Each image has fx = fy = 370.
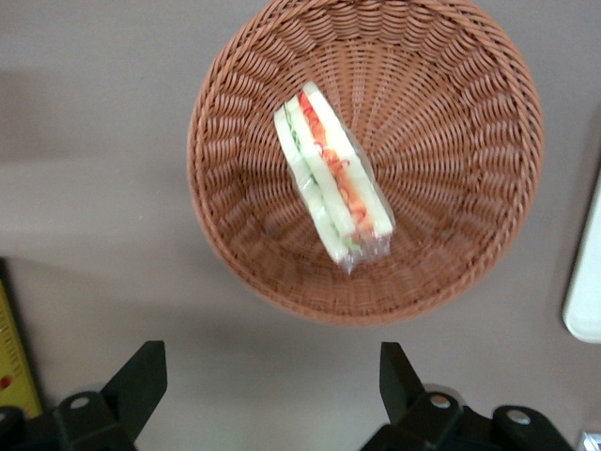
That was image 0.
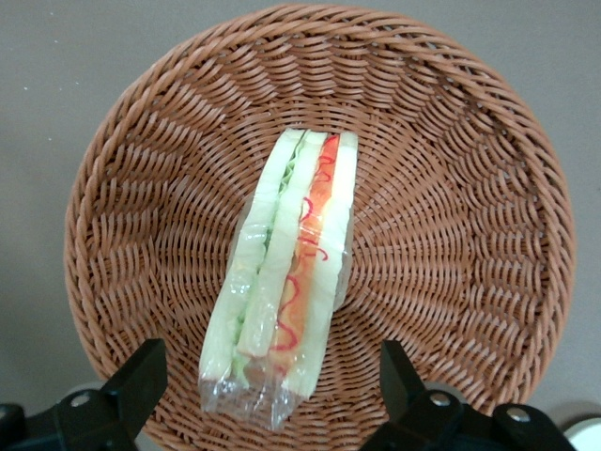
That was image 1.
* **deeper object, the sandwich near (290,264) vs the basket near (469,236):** the basket
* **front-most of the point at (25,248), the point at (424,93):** the point at (424,93)
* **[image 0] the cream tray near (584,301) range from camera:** 390 millimetres
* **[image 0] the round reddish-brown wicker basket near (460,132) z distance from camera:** 326 millimetres
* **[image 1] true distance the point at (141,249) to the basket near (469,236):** 223 millimetres
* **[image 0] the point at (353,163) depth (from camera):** 261 millimetres
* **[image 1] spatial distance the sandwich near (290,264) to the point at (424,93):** 131 millimetres
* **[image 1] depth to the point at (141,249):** 247 millimetres
